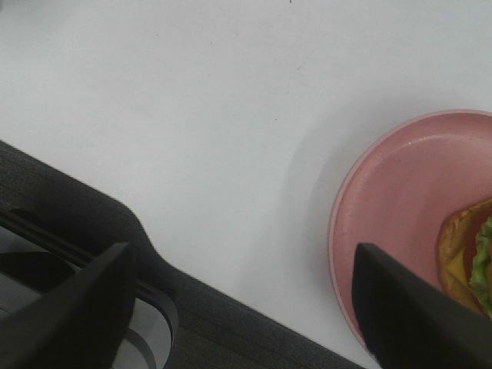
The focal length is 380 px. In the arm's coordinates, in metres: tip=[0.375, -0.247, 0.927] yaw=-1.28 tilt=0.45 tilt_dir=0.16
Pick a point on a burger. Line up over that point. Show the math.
Burger: pixel (467, 259)
Going straight down, the gripper lands at: (225, 228)
Offset right in the image ≈ 0.158 m
Offset up in the image ≈ -0.016 m
Image right, in the arm's axes = (cos(yaw), sin(yaw)) = (cos(-1.28), sin(-1.28)) = (0.287, -0.958)
Image up, in the arm's axes = (-sin(yaw), cos(yaw)) = (0.958, 0.287)
Move = offset right × image right + offset up × image up = 0.158 × (0.287, -0.958) + (-0.016) × (0.958, 0.287) = (0.030, -0.156) m
Target = tip + move = (0.375, -0.247) + (0.030, -0.156) = (0.405, -0.403) m
Distance to move = √(0.030² + (-0.156)²) = 0.159 m
Already lined up (within 0.02 m)? 0.159 ≥ 0.02, so no
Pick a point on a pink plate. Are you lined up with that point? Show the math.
Pink plate: pixel (383, 192)
Going straight down, the gripper lands at: (225, 228)
Offset right in the image ≈ 0.123 m
Offset up in the image ≈ 0.029 m
Image right, in the arm's axes = (cos(yaw), sin(yaw)) = (cos(-1.28), sin(-1.28)) = (0.287, -0.958)
Image up, in the arm's axes = (-sin(yaw), cos(yaw)) = (0.958, 0.287)
Move = offset right × image right + offset up × image up = 0.123 × (0.287, -0.958) + 0.029 × (0.958, 0.287) = (0.063, -0.110) m
Target = tip + move = (0.375, -0.247) + (0.063, -0.110) = (0.438, -0.357) m
Distance to move = √(0.063² + (-0.110)²) = 0.127 m
Lined up (within 0.02 m)? 0.127 ≥ 0.02, so no
